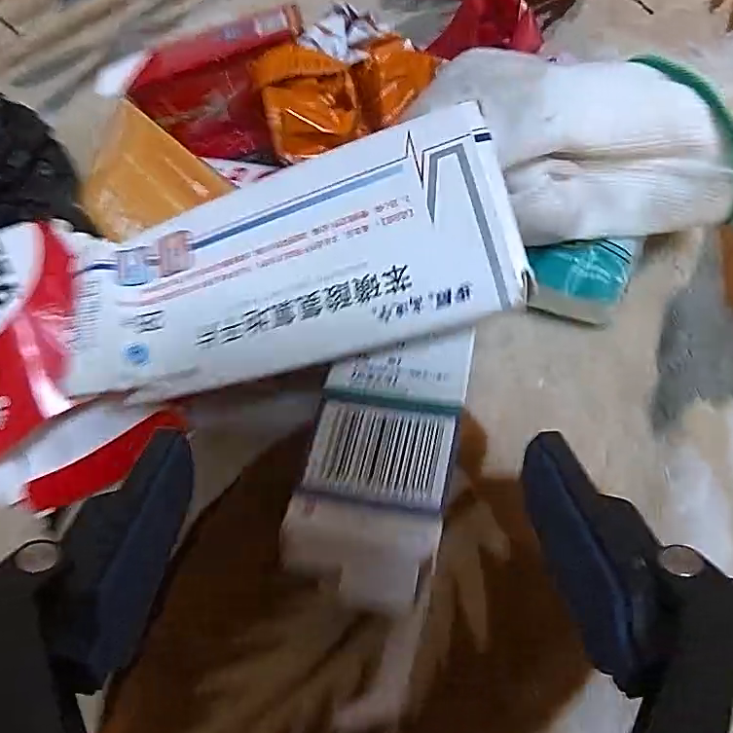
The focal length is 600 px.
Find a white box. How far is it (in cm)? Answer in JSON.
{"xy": [385, 239], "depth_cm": 13.8}
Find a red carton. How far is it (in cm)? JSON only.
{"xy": [191, 86], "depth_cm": 22.0}
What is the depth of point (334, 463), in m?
0.133
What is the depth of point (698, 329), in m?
0.164
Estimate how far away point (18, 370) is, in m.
0.160
